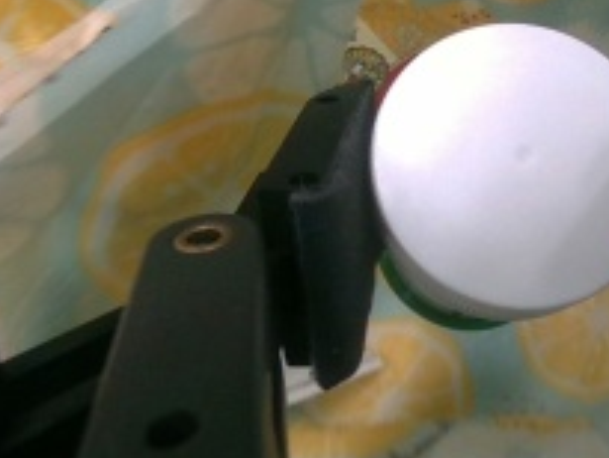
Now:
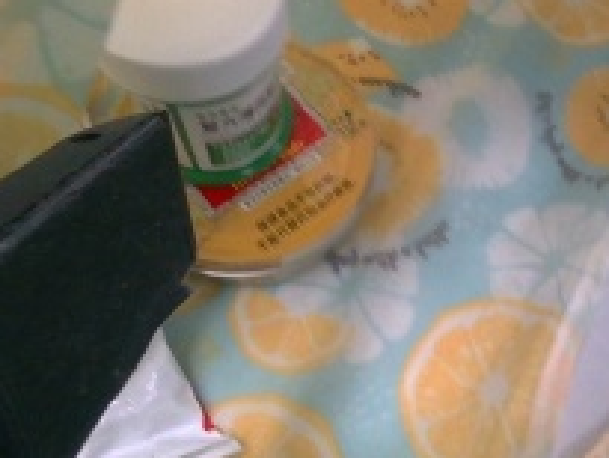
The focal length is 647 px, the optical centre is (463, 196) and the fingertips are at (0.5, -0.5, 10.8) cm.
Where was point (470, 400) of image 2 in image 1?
[579, 328]
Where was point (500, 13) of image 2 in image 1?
out of view
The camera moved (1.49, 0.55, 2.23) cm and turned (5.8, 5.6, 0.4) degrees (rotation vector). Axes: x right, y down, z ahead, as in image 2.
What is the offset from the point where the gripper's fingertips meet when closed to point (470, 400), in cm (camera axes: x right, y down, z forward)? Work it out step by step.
Same point in image 1: (579, 328)
Lens distortion: small
Corrected for the turn = (579, 328) rotated by (-5.8, -5.6, -0.4) degrees = (518, 395)
Parallax in x = 518 - 470 = 48 px
Pixels from centre = 518 - 463 = 55 px
Depth = (focal length * move right - pixels from centre * move ahead) / parallax = (647 * 1.49 - 55 * 2.23) / 48 = (964.03 - 122.65) / 48 = 841.38 / 48 = 17.5 cm
Right of the camera = (x - centre x) * depth / focal length = (470 - 463) * 17.5 / 647 = 0.2 cm
Down from the camera = (y - centre y) * depth / focal length = (400 - 196) * 17.5 / 647 = 5.5 cm
From the fingertips = (right, down, depth) - fingertips = (0.2, 5.5, 17.5) - (0.5, -0.5, 10.8) = (-0.3, 6.0, 6.7) cm
Would the fingertips close on that exact spot? no
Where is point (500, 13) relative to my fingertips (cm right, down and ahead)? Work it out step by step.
Same point in image 1: out of view, so can't triangulate
Depth by eye ~ 23.9 cm
Right of the camera = (x - centre x) * depth / focal length = (500 - 463) * 23.9 / 647 = 1.4 cm
Down from the camera = (y - centre y) * depth / focal length = (13 - 196) * 23.9 / 647 = -6.8 cm
From the fingertips = (right, down, depth) - fingertips = (1.4, -6.8, 23.9) - (0.5, -0.5, 10.8) = (0.9, -6.3, 13.1) cm
Would the fingertips close on that exact spot? no
